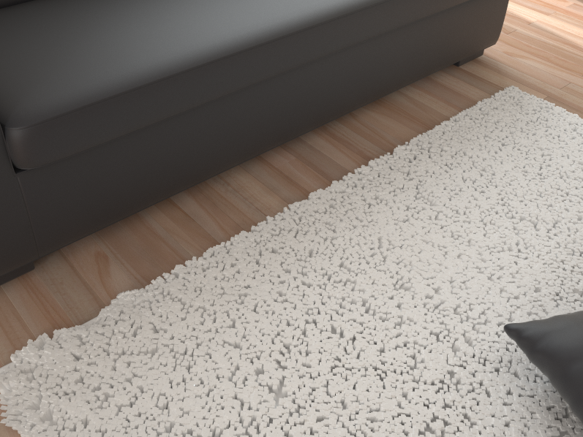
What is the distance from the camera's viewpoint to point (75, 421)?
4.40ft

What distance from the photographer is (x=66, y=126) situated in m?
1.43

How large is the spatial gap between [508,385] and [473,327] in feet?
0.55

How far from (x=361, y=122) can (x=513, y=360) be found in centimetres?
104

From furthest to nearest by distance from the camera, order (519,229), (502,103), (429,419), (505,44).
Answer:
1. (505,44)
2. (502,103)
3. (519,229)
4. (429,419)

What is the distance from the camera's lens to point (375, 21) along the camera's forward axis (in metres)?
1.97

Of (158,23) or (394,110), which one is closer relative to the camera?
(158,23)

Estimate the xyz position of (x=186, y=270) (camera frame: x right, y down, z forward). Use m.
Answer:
(-0.26, 0.13, 1.65)

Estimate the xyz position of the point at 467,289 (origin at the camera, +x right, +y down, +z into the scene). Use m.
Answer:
(0.45, 0.18, 1.67)

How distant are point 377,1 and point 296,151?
54cm

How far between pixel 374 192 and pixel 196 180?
0.52 m

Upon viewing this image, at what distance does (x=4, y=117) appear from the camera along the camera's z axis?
1.39m

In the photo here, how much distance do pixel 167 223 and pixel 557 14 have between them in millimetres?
2255

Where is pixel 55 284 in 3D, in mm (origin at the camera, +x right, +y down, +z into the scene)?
(-594, 165, 1651)

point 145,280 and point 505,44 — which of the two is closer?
point 145,280

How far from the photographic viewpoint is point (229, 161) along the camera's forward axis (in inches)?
75.2

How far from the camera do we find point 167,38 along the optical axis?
166 cm

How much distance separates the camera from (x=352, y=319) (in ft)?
5.12

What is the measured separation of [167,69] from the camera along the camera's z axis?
5.13ft

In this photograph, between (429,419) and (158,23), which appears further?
(158,23)

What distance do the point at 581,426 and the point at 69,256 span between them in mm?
1281

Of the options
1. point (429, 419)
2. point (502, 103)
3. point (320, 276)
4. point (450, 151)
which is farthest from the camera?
point (502, 103)

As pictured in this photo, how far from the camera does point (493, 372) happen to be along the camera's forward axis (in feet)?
4.80
